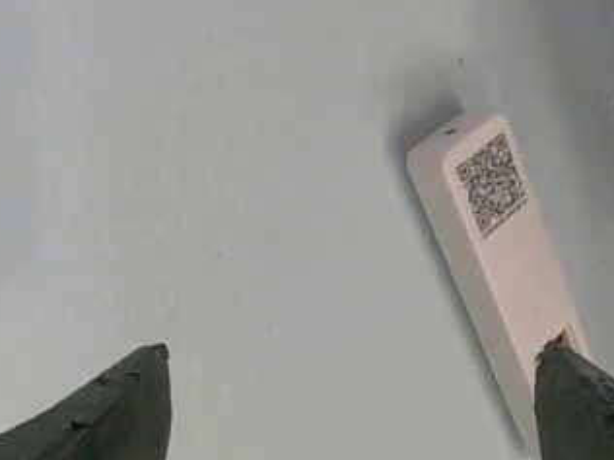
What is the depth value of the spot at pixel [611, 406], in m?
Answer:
0.11 m
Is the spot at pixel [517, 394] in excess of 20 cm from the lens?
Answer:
yes
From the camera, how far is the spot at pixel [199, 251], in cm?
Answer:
26 cm
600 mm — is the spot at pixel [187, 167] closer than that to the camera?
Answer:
yes
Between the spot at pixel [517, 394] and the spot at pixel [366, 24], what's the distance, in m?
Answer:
0.15 m
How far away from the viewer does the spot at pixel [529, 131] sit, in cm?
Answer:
32 cm
